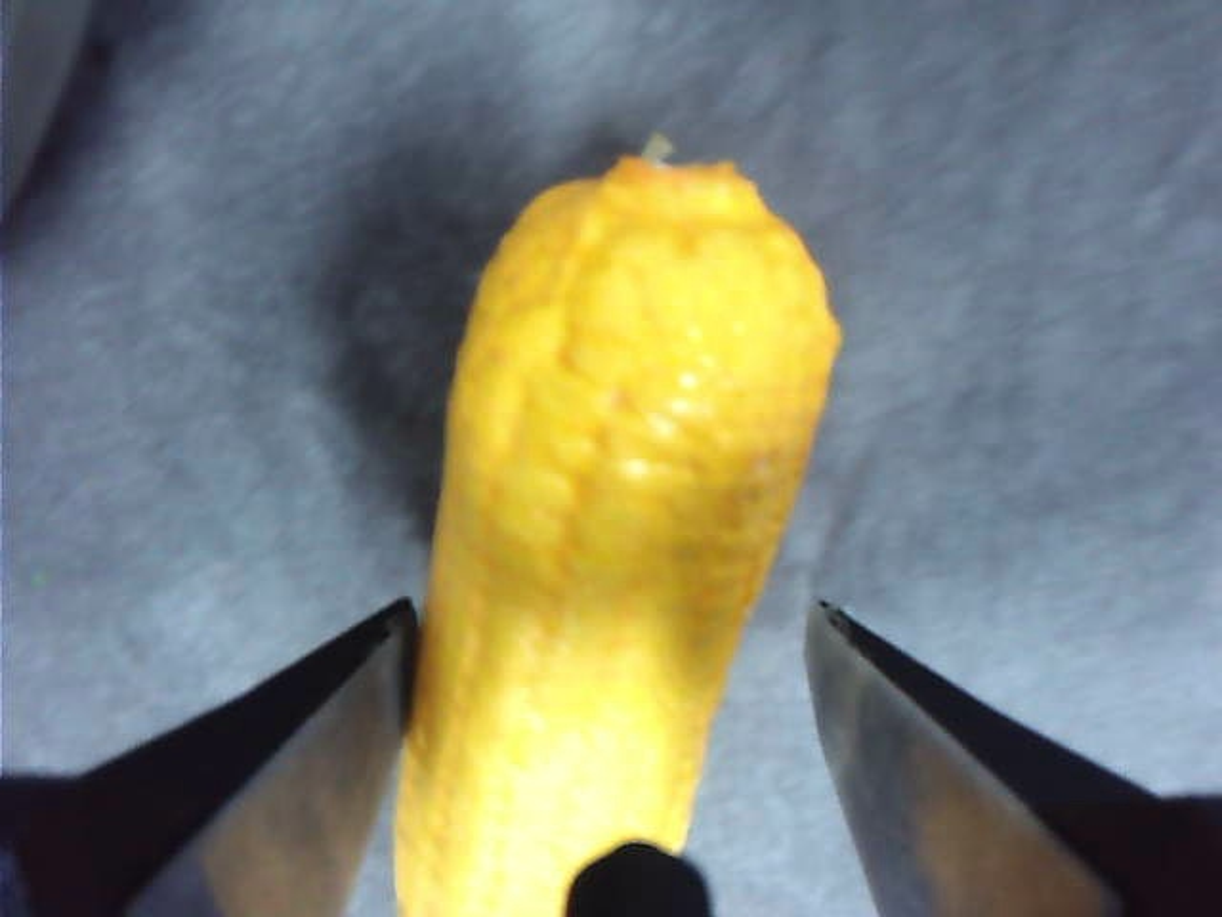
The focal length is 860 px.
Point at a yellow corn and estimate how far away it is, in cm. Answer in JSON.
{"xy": [652, 344], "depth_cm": 8.9}
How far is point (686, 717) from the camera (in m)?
0.109
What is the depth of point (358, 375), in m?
0.135
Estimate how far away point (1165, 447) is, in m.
0.129
